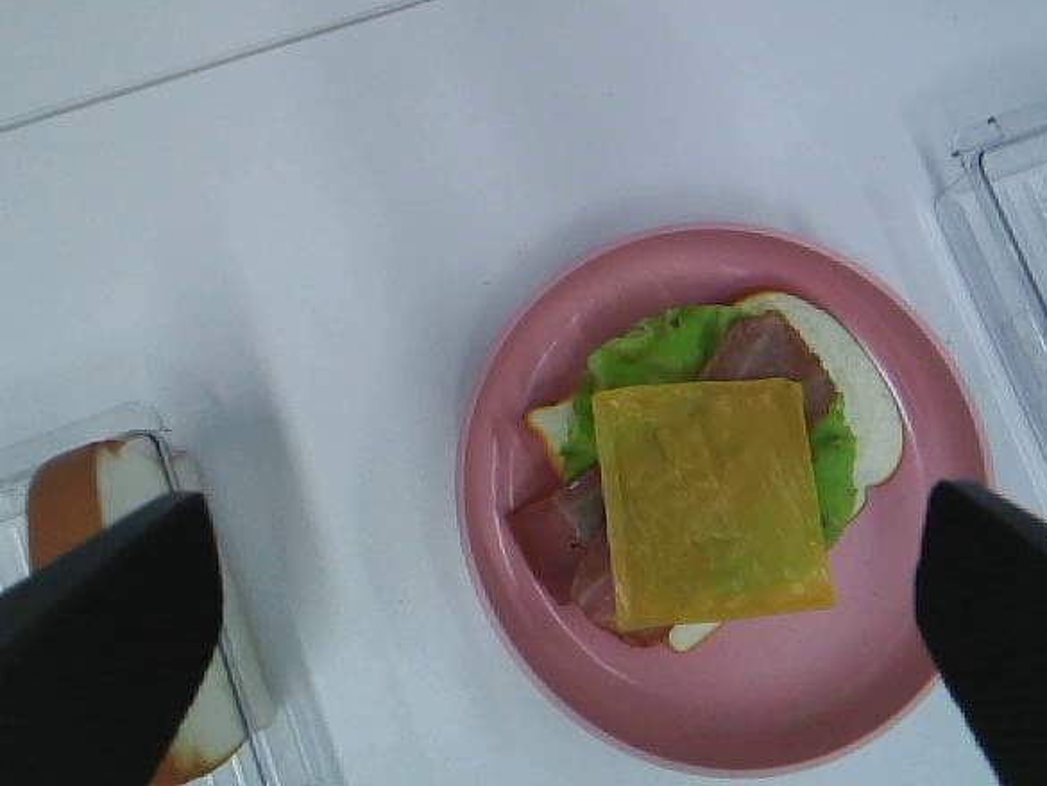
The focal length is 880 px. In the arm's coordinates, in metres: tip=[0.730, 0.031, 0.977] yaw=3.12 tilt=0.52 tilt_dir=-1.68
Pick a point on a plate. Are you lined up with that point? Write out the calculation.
Plate: at (777, 695)
Spot straight below the gripper: (522, 486)
Offset right in the image ≈ 0.103 m
Offset up in the image ≈ -0.080 m
Image right, in the arm's axes = (cos(yaw), sin(yaw)) = (cos(3.12), sin(3.12)) = (-1.000, 0.022)
Image up, in the arm's axes = (-sin(yaw), cos(yaw)) = (-0.022, -1.000)
Move = offset right × image right + offset up × image up = 0.103 × (-1.000, 0.022) + (-0.080) × (-0.022, -1.000) = (-0.101, 0.082) m
Goal = tip + move = (0.730, 0.031) + (-0.101, 0.082) = (0.629, 0.113) m
Distance to move = √((-0.101)² + 0.082²) = 0.130 m
Lined up (within 0.02 m)? 0.130 ≥ 0.02, so no
